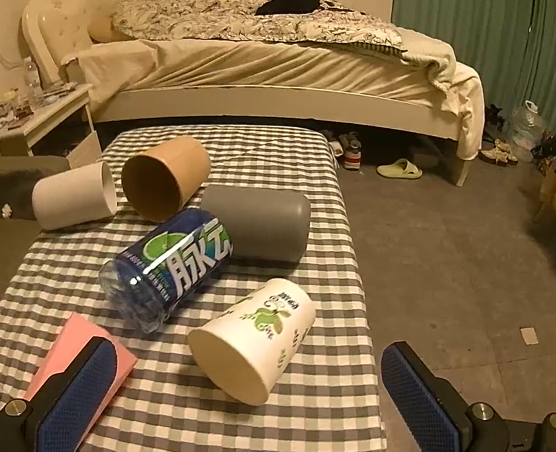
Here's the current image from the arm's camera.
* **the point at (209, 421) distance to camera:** 7.8 inches
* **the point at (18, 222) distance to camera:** 25.0 inches
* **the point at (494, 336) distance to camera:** 32.0 inches
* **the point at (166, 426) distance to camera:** 7.5 inches
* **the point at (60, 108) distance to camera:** 35.7 inches
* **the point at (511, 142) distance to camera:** 74.3 inches
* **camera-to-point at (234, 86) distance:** 47.2 inches
